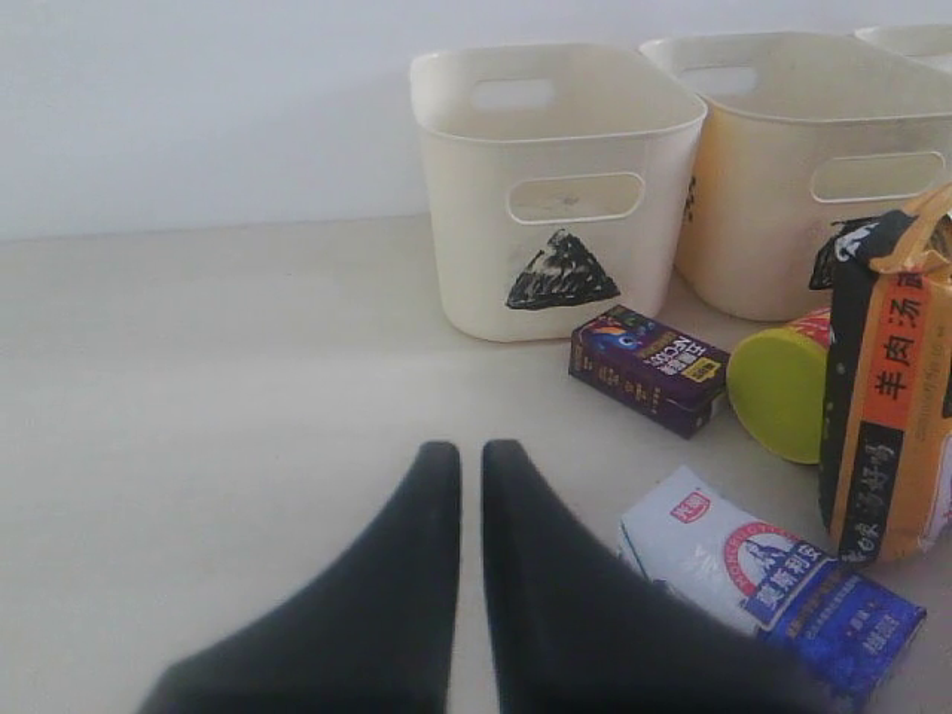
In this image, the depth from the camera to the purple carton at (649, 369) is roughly 40.1 cm.
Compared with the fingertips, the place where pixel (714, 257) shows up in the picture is higher.
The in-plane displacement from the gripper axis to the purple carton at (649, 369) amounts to 9.5 cm to the right and 9.2 cm down.
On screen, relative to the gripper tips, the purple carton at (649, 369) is higher.
